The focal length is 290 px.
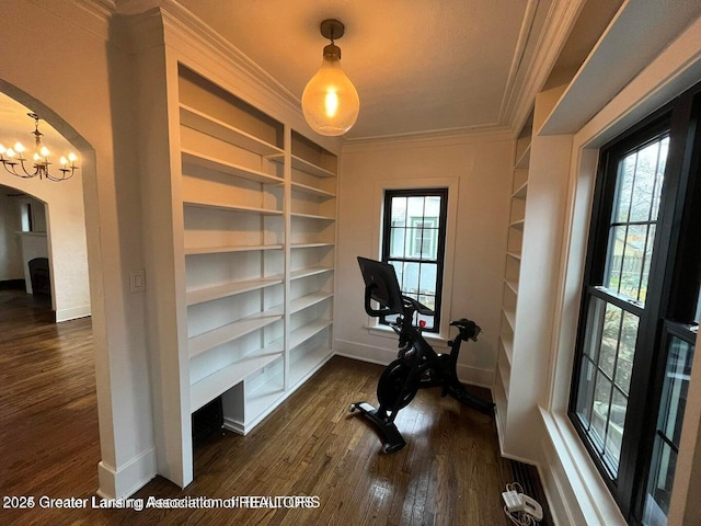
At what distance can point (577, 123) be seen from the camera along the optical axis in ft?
5.52

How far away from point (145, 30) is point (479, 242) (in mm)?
3036

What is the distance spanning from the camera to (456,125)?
288 centimetres

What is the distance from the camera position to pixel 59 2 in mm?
1304

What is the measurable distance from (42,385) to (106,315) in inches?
90.7

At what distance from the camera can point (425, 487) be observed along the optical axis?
1.85 meters

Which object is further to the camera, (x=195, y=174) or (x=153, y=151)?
(x=195, y=174)

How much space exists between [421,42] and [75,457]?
3447 mm

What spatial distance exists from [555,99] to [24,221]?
1073 centimetres

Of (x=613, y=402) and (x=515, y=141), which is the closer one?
(x=613, y=402)

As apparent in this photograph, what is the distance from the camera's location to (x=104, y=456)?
5.59 ft

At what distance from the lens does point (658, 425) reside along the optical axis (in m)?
1.14

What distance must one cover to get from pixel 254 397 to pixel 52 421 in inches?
61.3

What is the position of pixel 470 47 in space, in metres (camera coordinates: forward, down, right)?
(1.70, -1.24, 0.69)

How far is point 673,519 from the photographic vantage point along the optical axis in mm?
816

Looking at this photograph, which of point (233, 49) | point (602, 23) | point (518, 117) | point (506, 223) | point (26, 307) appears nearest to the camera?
point (602, 23)

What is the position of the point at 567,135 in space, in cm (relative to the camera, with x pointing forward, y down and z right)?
(184, -80, 136)

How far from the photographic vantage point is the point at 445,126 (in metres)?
2.91

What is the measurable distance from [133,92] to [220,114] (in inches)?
24.1

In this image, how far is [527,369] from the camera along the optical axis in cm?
203

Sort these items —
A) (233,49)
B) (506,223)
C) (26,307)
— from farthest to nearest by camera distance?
(26,307) > (506,223) > (233,49)

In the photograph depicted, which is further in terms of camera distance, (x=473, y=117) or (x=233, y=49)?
(x=473, y=117)

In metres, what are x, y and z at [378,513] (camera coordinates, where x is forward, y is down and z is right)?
(1.66, 1.41, 0.16)
